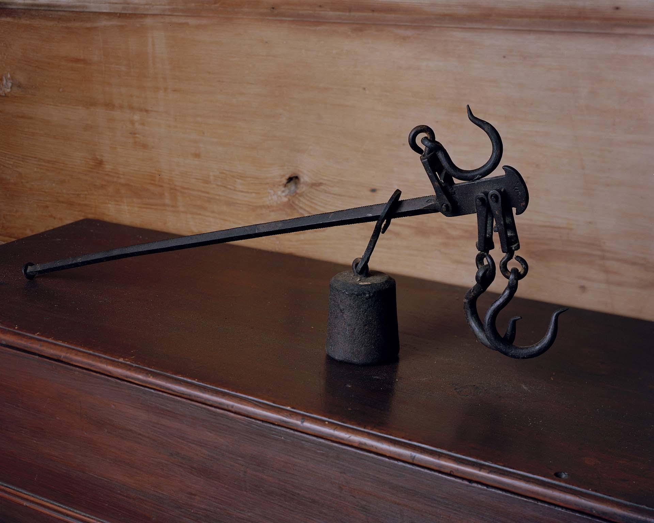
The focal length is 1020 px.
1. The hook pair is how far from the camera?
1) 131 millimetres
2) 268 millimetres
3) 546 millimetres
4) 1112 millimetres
4) 1112 millimetres
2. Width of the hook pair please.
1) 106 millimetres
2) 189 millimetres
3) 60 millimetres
1) 106 millimetres
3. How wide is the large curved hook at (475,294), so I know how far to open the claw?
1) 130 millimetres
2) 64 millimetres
2) 64 millimetres
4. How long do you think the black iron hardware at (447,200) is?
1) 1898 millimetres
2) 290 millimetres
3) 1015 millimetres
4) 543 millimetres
4) 543 millimetres
